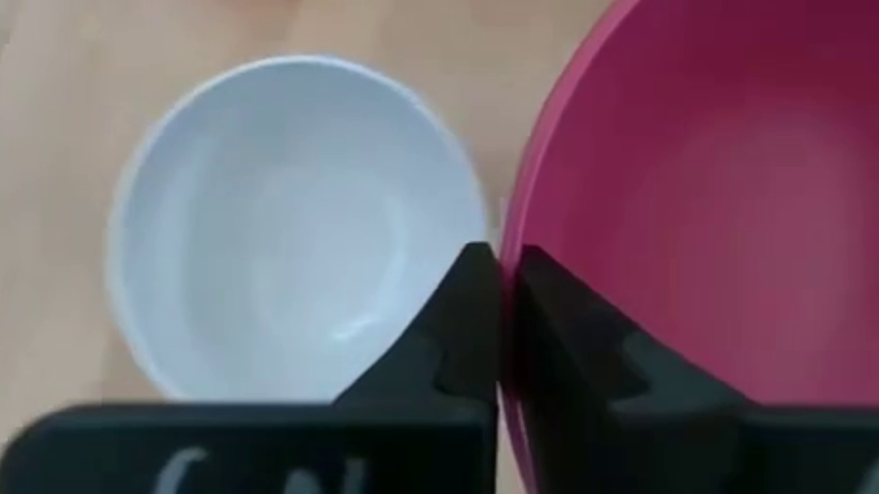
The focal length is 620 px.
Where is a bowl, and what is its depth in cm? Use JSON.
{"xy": [299, 213], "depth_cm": 30.4}
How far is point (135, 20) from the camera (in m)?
0.32
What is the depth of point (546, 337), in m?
0.07
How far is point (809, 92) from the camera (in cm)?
14.1
